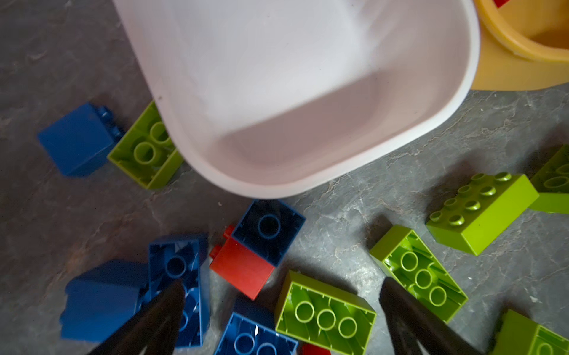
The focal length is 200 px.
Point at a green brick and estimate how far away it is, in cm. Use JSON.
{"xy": [321, 314], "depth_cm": 14.0}
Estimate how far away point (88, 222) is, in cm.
14.6
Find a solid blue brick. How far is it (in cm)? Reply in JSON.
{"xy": [269, 226], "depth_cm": 12.1}
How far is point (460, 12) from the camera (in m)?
0.10
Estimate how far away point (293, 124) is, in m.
0.16
